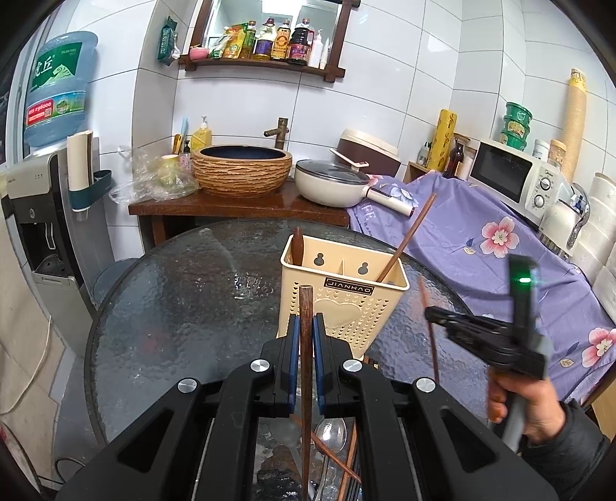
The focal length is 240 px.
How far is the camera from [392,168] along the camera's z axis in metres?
0.987

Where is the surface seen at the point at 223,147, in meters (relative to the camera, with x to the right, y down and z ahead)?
(-0.367, -0.492, 0.907)

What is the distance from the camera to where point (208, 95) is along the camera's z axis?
84.1 centimetres

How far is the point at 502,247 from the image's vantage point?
0.621 metres

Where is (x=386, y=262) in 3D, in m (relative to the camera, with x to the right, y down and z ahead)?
(0.103, 0.004, 0.299)

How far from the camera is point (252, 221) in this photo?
664 millimetres

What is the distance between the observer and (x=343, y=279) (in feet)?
0.786

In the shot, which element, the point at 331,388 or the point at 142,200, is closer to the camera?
the point at 331,388

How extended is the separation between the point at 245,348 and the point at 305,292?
247 mm

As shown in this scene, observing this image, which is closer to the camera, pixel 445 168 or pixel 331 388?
pixel 331 388

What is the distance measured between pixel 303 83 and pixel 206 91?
0.462 meters

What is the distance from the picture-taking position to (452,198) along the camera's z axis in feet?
2.856

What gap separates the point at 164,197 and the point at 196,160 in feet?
0.563

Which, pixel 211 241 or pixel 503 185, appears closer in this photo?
pixel 211 241

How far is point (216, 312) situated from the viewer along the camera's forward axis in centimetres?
36.6

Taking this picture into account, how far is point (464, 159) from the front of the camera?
88.5 cm

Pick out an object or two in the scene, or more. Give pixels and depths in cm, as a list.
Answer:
- long wooden chopstick [408, 237]: 28.5 cm
- dark wooden handle [297, 247]: 29.4 cm
- purple flowered cloth [501, 239]: 63.4 cm
- white pan [331, 187]: 76.5 cm
- woven basin [241, 170]: 69.2 cm
- cream plastic utensil holder [349, 305]: 25.9 cm

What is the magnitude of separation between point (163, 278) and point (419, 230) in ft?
2.589
